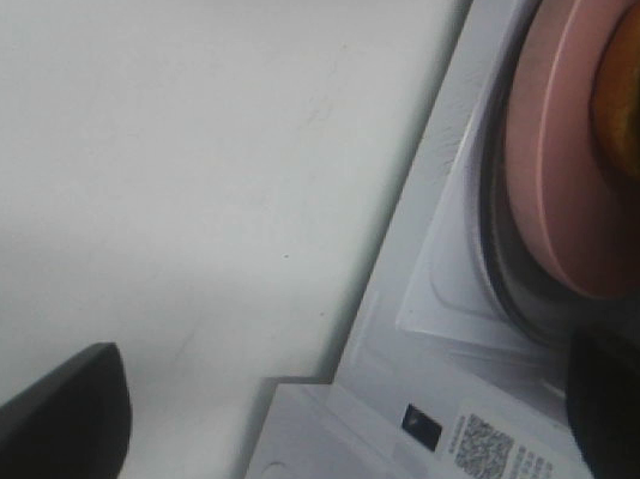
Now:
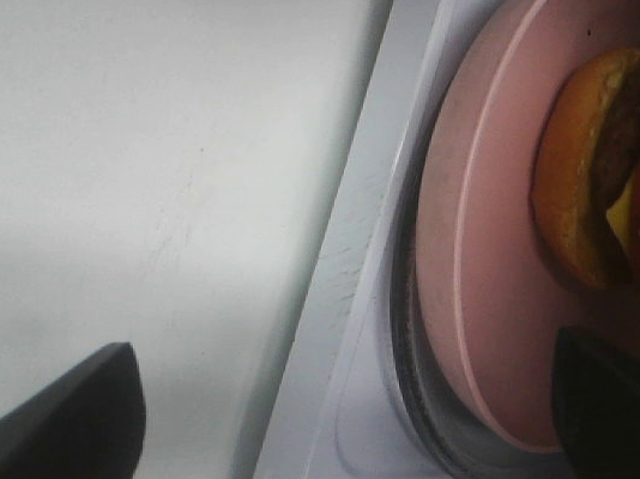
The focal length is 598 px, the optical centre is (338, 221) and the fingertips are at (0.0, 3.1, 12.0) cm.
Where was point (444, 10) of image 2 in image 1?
out of view
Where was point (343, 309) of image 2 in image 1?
[444, 170]
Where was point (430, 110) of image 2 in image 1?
[523, 22]
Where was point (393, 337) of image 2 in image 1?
[479, 198]
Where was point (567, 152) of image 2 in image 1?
[624, 63]
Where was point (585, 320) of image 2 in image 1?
[622, 216]
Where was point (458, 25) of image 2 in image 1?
out of view
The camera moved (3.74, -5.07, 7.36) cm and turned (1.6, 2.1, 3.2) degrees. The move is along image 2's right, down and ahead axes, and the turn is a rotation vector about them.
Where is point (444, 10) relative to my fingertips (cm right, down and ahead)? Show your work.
Same point in image 1: out of view, so can't triangulate
Depth ≈ 20.8 cm
Right of the camera = (x - centre x) * depth / focal length = (444 - 338) * 20.8 / 598 = 3.7 cm
Down from the camera = (y - centre y) * depth / focal length = (10 - 221) * 20.8 / 598 = -7.3 cm
From the fingertips = (right, down, depth) - fingertips = (3.7, -7.3, 20.8) - (0.0, 3.1, 12.0) = (3.7, -10.4, 8.8) cm
If I closed now, would that point be between the fingertips? no
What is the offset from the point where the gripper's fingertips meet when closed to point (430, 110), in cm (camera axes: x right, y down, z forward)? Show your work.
Same point in image 1: (523, 22)
Lens distortion: small
With the camera's turn undone = (523, 22) rotated by (-1.6, -2.1, -3.2) degrees = (487, 33)
Disparity in y = 33 - 110 = -77 px
Pixels from centre = 33 - 221 = -188 px
Depth = (focal length * move down - pixels from centre * move ahead) / disparity = (598 * (-5.07) - (-188) * 7.36) / (-77) = (-3031.86 - (-1383.68)) / (-77) = -1648.18 / (-77) = 21.4 cm
Right of the camera = (x - centre x) * depth / focal length = (430 - 338) * 21.4 / 598 = 3.3 cm
Down from the camera = (y - centre y) * depth / focal length = (110 - 221) * 21.4 / 598 = -4.0 cm
From the fingertips = (right, down, depth) - fingertips = (3.3, -4.0, 21.4) - (0.0, 3.1, 12.0) = (3.3, -7.1, 9.4) cm
If I closed now, would that point be between the fingertips? no
